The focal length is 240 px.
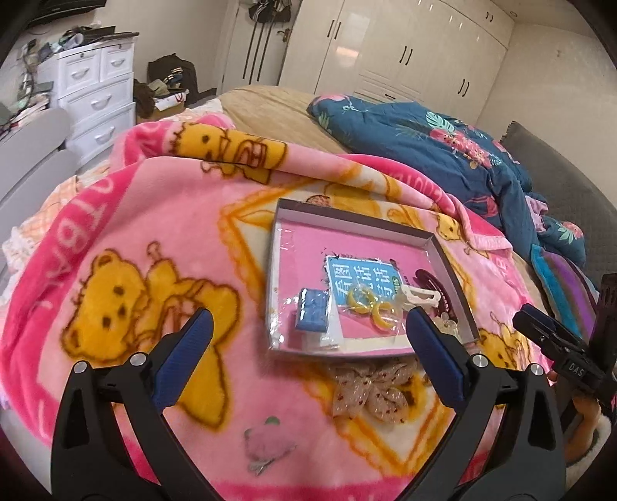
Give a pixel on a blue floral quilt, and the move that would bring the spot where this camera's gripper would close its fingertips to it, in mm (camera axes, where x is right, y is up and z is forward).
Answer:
[443, 143], offset (387, 330, 427)

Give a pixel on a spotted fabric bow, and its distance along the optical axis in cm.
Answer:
(371, 390), 20.5 cm

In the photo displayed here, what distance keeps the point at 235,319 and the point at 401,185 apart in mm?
448

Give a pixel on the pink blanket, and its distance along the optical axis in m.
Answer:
(154, 216), 0.289 m

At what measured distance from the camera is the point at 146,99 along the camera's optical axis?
96.9 cm

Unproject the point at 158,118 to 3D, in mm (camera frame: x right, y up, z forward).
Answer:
(-927, 787, 1094)

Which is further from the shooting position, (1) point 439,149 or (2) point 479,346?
(1) point 439,149

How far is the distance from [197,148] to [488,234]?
73.8cm

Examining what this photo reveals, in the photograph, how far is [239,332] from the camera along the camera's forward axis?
0.764 feet

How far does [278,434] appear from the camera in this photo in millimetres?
165

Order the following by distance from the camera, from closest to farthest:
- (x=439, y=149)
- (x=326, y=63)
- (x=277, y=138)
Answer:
(x=439, y=149) < (x=277, y=138) < (x=326, y=63)

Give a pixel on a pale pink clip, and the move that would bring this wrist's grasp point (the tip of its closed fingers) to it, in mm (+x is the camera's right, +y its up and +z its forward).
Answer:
(265, 444), offset (-38, -142, 24)

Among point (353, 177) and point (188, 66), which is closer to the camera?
point (353, 177)

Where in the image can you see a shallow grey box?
(357, 221)

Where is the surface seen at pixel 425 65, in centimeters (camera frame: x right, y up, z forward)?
(126.7, 195.0, 177.1)

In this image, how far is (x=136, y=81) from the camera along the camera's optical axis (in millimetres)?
947

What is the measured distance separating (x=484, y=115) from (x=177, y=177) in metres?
3.23

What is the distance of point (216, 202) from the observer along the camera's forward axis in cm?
35.2

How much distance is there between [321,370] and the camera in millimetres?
227

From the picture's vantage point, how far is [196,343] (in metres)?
0.09

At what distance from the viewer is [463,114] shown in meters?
2.08

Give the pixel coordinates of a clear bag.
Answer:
(311, 316)

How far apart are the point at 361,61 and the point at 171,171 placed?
2510 millimetres
